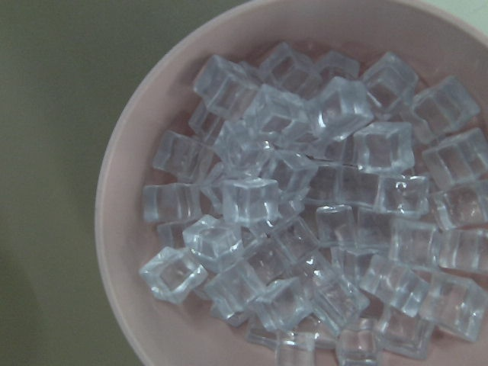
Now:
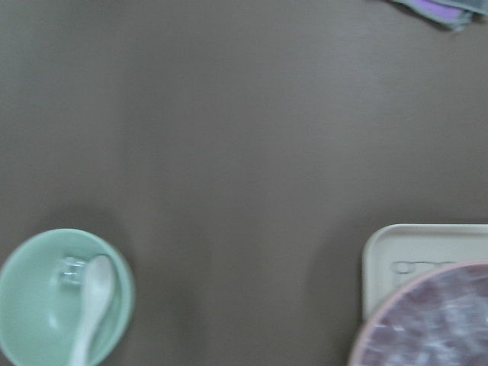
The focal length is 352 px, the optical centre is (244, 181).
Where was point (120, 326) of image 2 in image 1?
out of view
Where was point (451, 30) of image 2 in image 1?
out of view
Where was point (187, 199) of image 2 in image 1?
out of view
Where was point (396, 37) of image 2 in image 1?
out of view
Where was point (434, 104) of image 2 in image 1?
out of view
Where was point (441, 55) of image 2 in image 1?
out of view
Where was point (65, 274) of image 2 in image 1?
out of view
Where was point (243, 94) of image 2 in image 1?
out of view
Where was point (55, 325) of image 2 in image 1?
out of view
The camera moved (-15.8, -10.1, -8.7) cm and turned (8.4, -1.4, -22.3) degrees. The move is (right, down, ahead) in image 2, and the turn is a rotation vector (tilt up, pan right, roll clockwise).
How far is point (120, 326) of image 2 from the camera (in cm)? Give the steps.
Same point in image 1: out of view, so can't triangulate
Depth by eye ≈ 33.4 cm
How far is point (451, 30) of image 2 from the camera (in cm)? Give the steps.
Same point in image 1: out of view, so can't triangulate
Depth by eye ≈ 37.7 cm
